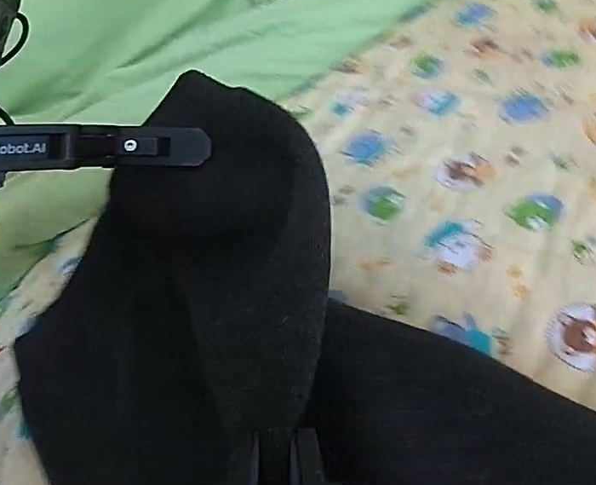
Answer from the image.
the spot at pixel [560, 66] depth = 30 cm
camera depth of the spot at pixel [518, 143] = 27 cm
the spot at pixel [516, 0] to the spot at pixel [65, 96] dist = 45 cm
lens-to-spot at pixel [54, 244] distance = 43 cm
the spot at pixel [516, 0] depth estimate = 38 cm
